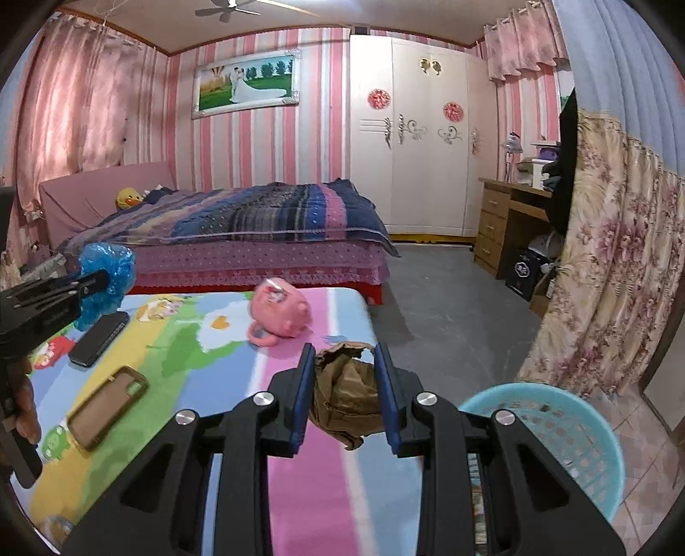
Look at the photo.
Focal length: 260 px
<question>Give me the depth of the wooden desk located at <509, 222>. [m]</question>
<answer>Around 1.607 m.</answer>
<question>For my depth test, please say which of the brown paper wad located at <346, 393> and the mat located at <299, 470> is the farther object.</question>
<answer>The farther one is the mat.</answer>
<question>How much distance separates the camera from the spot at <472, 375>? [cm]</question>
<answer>Roughly 93.3 cm.</answer>
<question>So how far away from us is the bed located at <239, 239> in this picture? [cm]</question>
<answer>Looks like 107.6 cm.</answer>
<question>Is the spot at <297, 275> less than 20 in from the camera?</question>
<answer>No.</answer>
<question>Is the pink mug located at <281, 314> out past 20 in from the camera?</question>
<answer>No.</answer>
